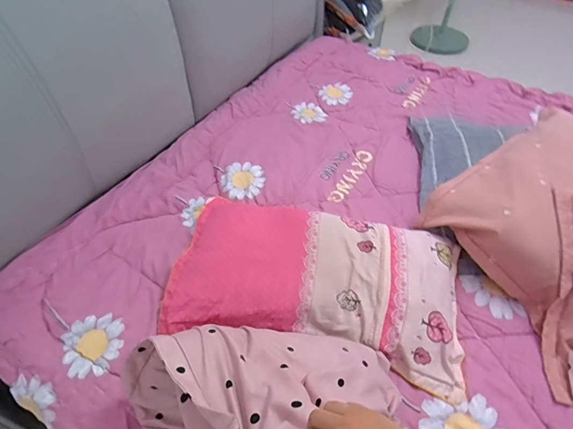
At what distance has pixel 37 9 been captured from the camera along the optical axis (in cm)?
79.7

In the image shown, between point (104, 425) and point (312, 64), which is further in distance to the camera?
point (312, 64)

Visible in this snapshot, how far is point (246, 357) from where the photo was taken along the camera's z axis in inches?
24.38

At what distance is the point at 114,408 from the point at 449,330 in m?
0.698

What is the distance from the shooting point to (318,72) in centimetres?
160.8

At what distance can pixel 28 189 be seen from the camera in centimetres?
90.7

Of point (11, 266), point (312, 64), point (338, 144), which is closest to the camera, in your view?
point (11, 266)

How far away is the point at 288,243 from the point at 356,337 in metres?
0.252

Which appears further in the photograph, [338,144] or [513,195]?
[338,144]

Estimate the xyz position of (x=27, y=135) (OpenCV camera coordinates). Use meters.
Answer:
(-0.569, -0.173, 0.866)

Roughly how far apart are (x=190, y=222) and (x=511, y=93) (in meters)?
1.263

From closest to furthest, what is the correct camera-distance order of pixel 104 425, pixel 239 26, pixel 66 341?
pixel 104 425
pixel 66 341
pixel 239 26

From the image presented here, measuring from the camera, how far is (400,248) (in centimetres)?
91.6

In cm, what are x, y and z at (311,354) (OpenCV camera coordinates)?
(4.3, 24.4, 68.5)

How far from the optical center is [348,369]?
2.194 feet

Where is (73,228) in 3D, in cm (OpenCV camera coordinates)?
(-56.7, 3.8, 104.7)

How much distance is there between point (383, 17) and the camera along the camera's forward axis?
1927 millimetres

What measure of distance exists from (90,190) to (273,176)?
0.496 m

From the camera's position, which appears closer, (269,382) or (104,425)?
(269,382)

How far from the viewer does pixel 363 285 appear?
853 millimetres

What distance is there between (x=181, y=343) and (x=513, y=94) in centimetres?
146.5

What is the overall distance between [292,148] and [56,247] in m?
0.723

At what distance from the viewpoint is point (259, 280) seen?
2.831ft
